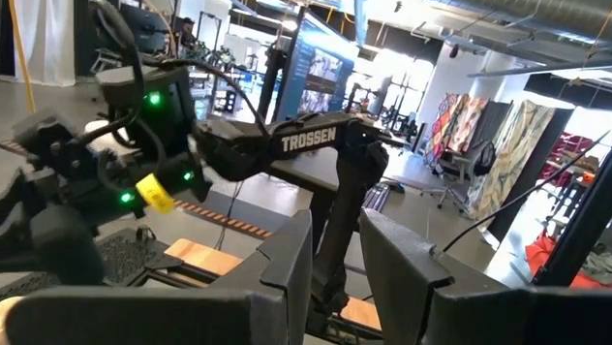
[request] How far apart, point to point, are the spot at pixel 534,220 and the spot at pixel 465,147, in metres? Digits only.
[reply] 1.58
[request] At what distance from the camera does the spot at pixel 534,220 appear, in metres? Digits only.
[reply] 3.30
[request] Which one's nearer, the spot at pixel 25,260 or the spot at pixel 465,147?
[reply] spot at pixel 25,260
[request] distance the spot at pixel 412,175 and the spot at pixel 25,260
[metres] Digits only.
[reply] 4.59
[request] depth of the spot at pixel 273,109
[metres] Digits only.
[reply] 1.21
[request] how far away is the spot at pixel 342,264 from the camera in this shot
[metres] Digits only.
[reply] 0.60
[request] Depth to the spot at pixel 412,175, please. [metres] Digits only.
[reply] 4.50
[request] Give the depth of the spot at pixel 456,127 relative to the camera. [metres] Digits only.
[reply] 4.83
